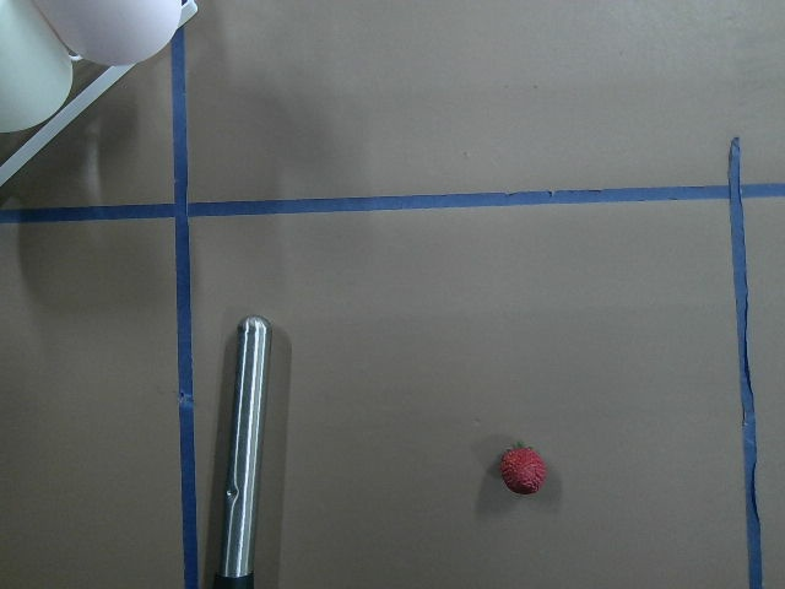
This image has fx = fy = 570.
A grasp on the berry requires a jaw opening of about 2.9 cm.
